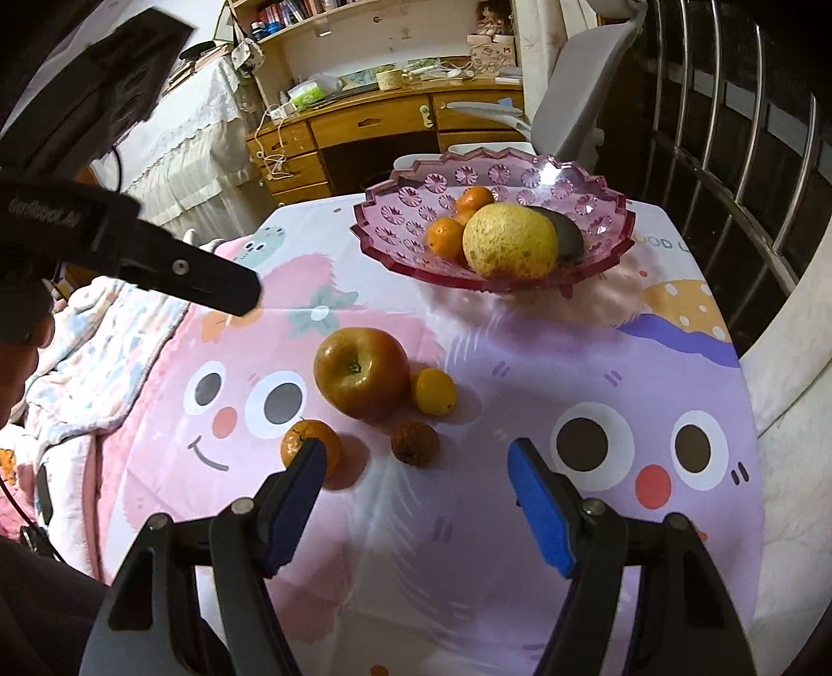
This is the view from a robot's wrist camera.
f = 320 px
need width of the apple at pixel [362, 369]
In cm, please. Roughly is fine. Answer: 7 cm
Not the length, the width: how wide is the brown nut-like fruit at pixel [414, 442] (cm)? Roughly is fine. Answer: 3 cm
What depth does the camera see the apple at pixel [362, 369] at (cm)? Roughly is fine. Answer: 20 cm
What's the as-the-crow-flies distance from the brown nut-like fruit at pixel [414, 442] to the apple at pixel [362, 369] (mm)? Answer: 57 mm
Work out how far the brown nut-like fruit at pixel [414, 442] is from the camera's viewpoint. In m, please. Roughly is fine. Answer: 0.20 m
